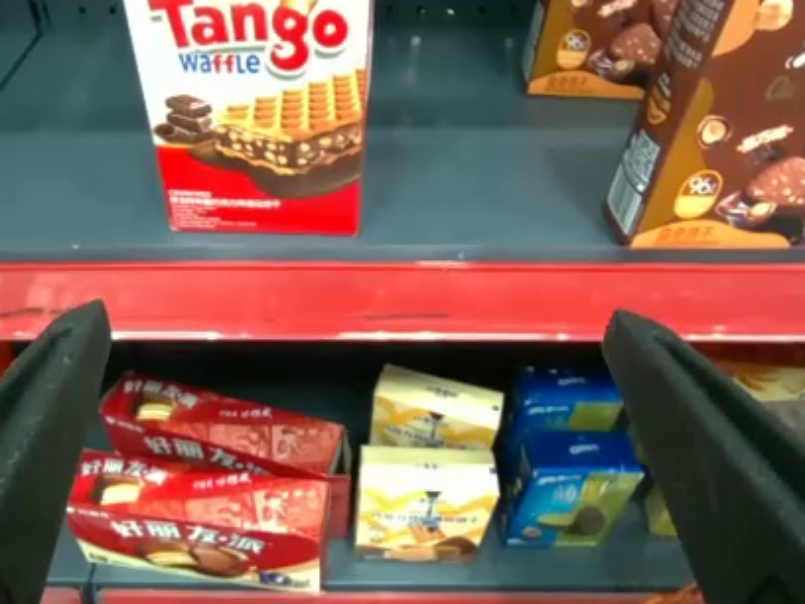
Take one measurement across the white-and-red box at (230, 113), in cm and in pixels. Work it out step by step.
True span ≈ 10.8 cm
Edge pixels: (148, 113), (365, 113)
Span in pixels = 365 - 148 = 217 px
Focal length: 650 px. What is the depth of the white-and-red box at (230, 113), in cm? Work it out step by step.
Depth = focal length * true span / span in pixels = 650 * 10.8 / 217 = 32.4 cm
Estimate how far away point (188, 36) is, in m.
0.30
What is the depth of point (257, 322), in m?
0.37
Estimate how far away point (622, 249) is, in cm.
35.2
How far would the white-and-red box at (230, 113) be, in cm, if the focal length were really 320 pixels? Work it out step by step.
Depth = focal length * true span / span in pixels = 320 * 10.8 / 217 = 15.9 cm
